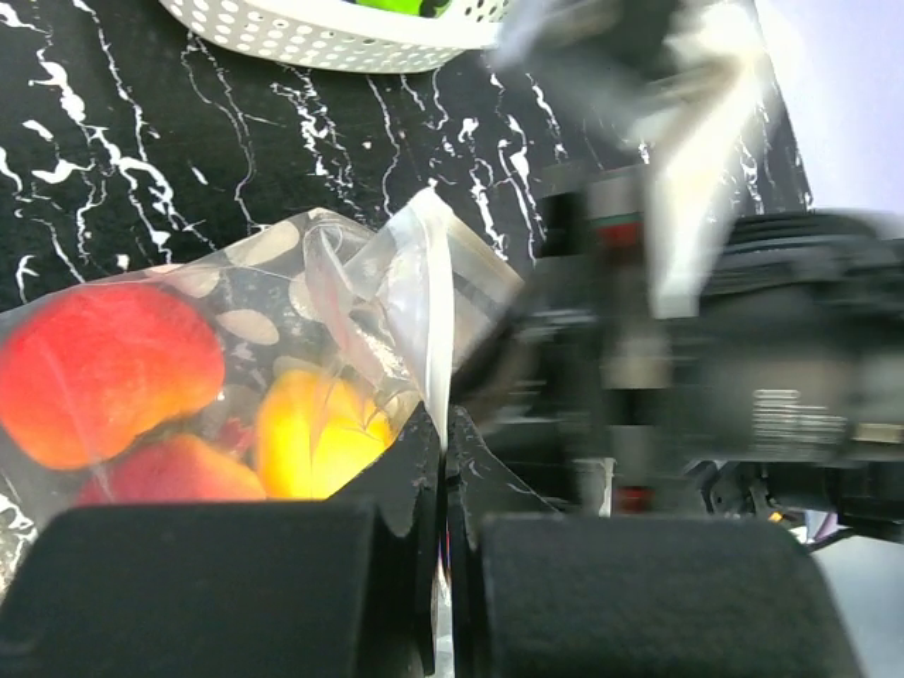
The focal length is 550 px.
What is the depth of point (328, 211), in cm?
32.3
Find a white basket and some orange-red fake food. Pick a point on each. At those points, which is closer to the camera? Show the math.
White basket: at (297, 41), depth ≈ 27.9 cm
Orange-red fake food: at (110, 360), depth ≈ 23.7 cm
Depths: 23.7 < 27.9
Closer to the camera: orange-red fake food
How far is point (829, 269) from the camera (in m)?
0.129
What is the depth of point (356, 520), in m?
0.035
